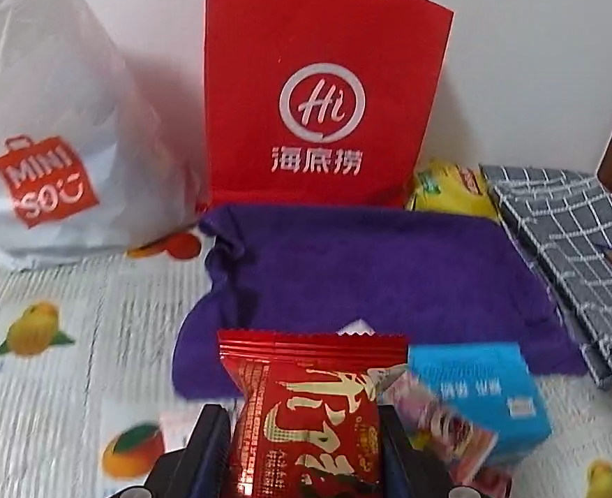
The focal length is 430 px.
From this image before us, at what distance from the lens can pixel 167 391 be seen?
12.40 inches

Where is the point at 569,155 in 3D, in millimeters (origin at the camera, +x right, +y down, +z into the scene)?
(459, -179, 642)

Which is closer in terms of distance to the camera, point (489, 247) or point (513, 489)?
point (513, 489)

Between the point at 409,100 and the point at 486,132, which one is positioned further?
the point at 486,132

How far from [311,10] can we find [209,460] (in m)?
0.37

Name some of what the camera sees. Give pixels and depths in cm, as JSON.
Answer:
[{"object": "white plastic bag", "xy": [25, 137], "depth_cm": 30.9}, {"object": "purple towel", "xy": [375, 276], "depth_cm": 44.4}, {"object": "red snack packet", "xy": [308, 451], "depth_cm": 9.2}, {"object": "red paper bag", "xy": [319, 102], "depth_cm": 40.6}, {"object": "grey checked cloth", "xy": [590, 255], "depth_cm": 49.2}, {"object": "blue tissue box", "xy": [480, 394], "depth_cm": 27.1}]

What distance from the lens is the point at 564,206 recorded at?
0.54 meters

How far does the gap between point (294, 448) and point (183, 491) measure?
31mm

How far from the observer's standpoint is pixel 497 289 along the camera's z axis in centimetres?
44.0

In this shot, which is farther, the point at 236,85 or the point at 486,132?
the point at 486,132

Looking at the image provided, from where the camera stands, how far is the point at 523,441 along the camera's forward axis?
0.25 metres

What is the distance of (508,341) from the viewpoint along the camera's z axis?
384 millimetres

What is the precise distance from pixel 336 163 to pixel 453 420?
0.30 metres

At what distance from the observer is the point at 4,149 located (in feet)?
1.03

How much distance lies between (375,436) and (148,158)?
368 millimetres

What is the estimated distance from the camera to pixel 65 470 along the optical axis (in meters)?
0.25

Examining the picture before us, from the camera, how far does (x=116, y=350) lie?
1.108 ft

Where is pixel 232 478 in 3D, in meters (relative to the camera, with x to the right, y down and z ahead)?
(-0.017, 0.053, 0.089)
